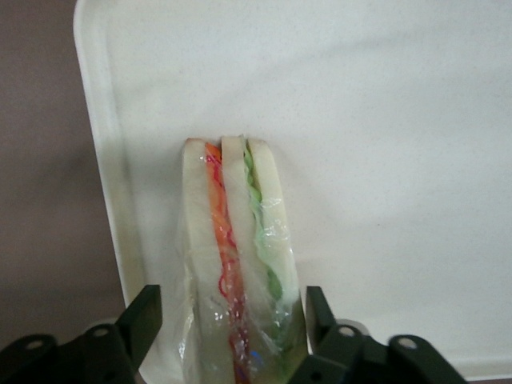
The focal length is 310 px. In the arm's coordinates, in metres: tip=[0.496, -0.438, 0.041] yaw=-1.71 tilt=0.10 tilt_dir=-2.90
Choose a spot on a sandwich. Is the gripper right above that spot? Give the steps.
Sandwich: at (248, 307)
Spot straight below the gripper: (235, 295)
Offset right in the image ≈ 0.007 m
Offset up in the image ≈ 0.014 m, ignoring height (the point only appears below the landing spot because of the viewpoint)
Image right, in the arm's axes = (cos(yaw), sin(yaw)) = (cos(-1.71), sin(-1.71)) = (-0.139, -0.990)
Image up, in the arm's axes = (-sin(yaw), cos(yaw)) = (0.990, -0.139)
Move = offset right · image right + offset up · image up = 0.007 · (-0.139, -0.990) + 0.014 · (0.990, -0.139) = (0.013, -0.009) m
Target = tip + move = (0.496, -0.438) + (0.013, -0.009) = (0.509, -0.447) m
Length of the move = √(0.013² + (-0.009)²) = 0.016 m
Lined up (within 0.02 m)? 0.016 < 0.02, so yes
